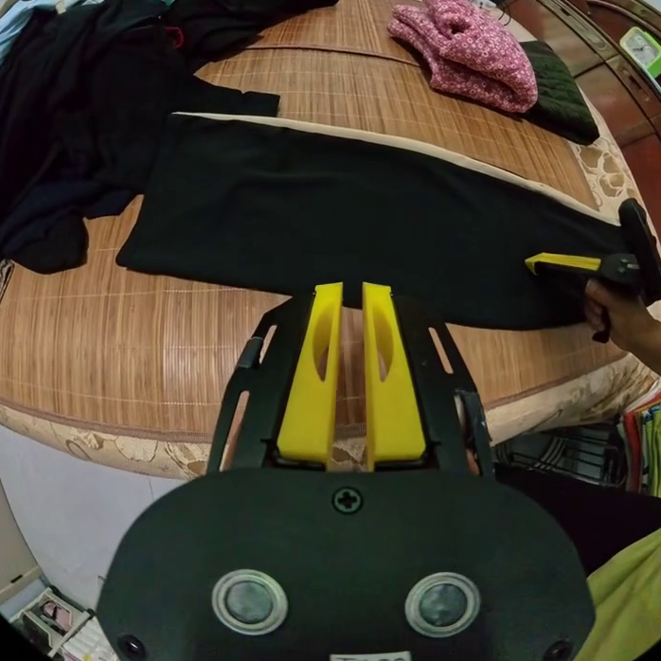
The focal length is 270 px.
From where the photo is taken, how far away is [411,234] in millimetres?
408

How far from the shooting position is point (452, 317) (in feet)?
1.326

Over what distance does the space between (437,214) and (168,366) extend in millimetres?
510

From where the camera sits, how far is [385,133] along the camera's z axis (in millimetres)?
444

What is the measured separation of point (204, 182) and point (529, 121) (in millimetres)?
961

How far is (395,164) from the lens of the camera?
41.2cm

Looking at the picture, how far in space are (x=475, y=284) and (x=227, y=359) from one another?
0.420m

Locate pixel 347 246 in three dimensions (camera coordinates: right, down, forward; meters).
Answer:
(0.025, -0.128, 0.394)

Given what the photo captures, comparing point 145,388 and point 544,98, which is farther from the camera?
point 544,98

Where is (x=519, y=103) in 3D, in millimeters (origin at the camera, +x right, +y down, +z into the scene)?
(533, -621, 445)

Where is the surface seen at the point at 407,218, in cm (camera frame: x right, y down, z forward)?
(13.1, -18.8, 41.1)

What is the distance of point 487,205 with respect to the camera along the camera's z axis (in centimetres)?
43.3

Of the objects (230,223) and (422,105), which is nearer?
(230,223)

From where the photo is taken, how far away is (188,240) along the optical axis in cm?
36.9

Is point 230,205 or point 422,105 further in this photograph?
point 422,105

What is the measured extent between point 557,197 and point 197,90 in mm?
857

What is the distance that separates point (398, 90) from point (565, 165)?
595 mm

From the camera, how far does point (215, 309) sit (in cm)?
37.9

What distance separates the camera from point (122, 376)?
1.158 ft

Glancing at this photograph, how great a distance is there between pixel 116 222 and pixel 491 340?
2.337ft

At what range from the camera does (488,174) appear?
0.434 m
